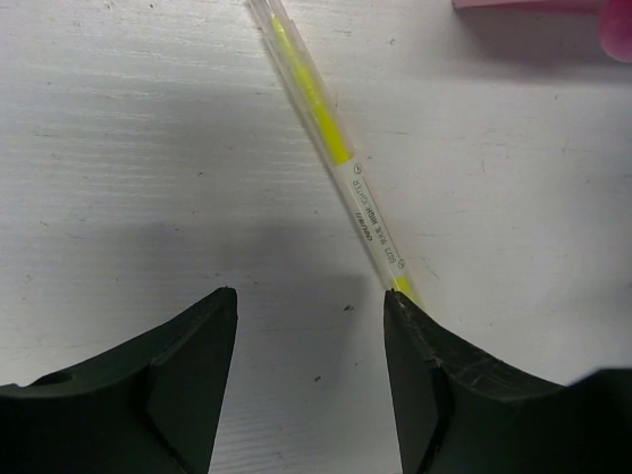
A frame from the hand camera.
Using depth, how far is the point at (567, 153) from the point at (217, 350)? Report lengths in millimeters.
145 mm
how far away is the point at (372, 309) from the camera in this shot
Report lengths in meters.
0.176 m
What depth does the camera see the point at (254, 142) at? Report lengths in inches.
5.5 in
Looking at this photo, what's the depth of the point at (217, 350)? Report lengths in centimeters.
12.5 cm
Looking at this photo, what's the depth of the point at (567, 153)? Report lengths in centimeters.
16.6 cm
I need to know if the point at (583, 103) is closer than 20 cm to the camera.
yep
